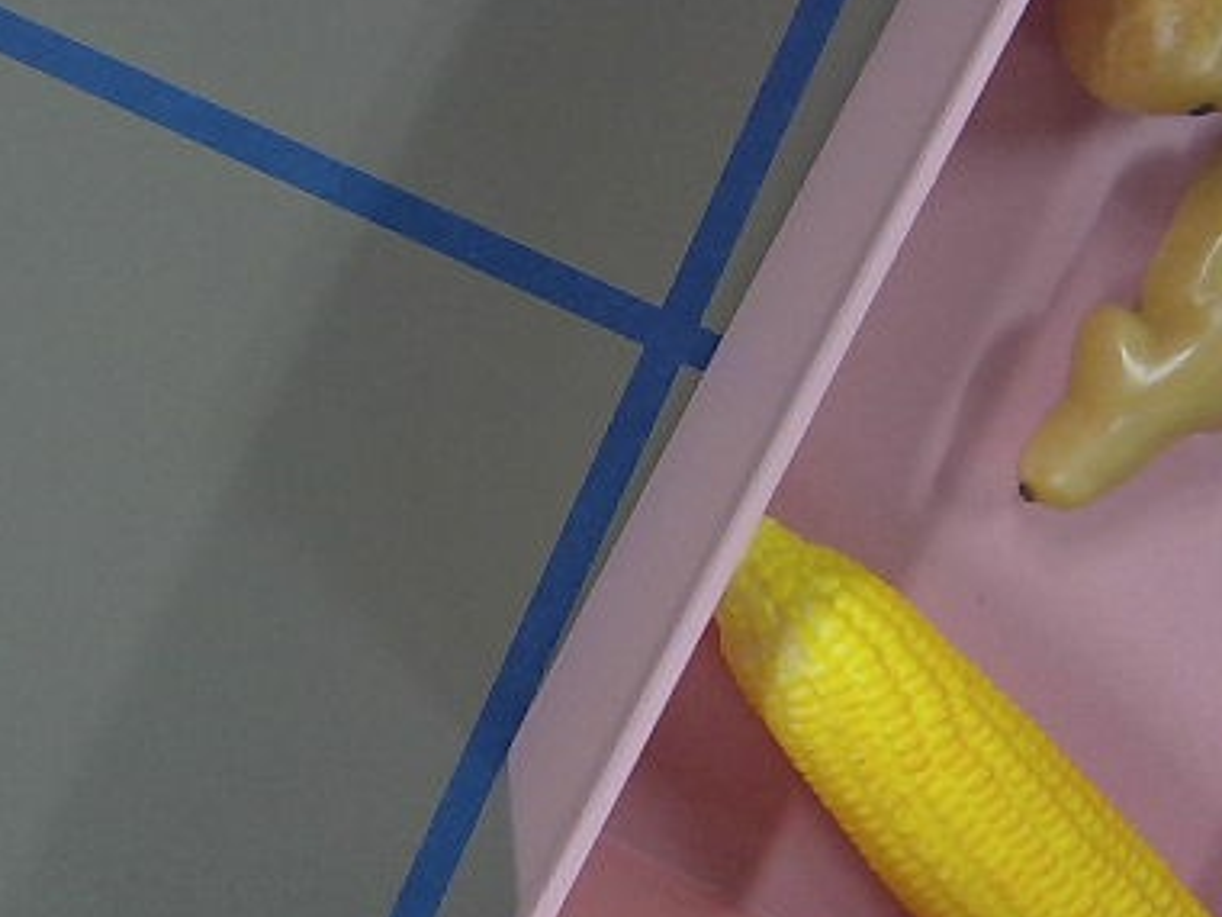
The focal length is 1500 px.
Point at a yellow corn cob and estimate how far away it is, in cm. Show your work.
Position in the image: (1033, 886)
Edges: (900, 899), (1060, 754)
Apparent span = sqrt((1060 - 900)^2 + (899 - 754)^2) = 216 px
Real span ≈ 4.8 cm
Distance from the camera = focal length * real span / apparent span = 1500 * 4.8 / 216 = 33.3 cm
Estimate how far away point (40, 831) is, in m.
0.350
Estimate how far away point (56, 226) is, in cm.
34.9
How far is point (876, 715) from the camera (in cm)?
32.1
